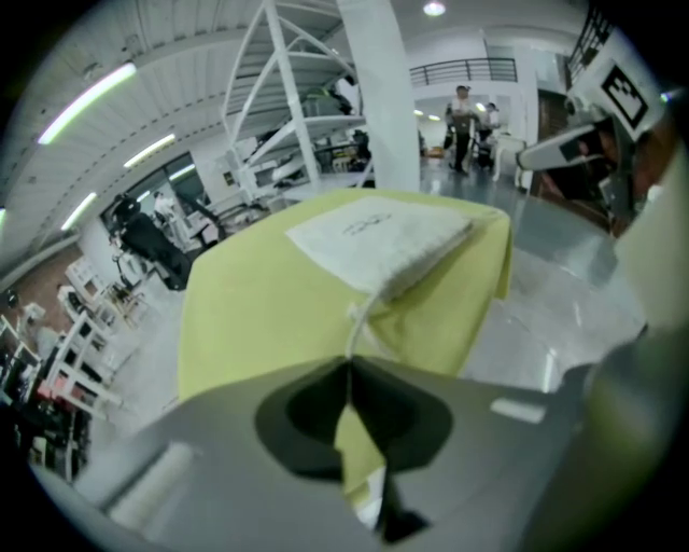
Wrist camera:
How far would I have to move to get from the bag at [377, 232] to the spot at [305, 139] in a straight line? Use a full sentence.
From the bag at [377, 232] to the spot at [305, 139] it is 0.783 metres.
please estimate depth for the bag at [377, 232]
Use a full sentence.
The range from the camera to the bag at [377, 232] is 0.243 metres.
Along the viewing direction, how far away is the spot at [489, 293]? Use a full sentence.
The picture puts the spot at [489, 293] at a depth of 0.142 metres.
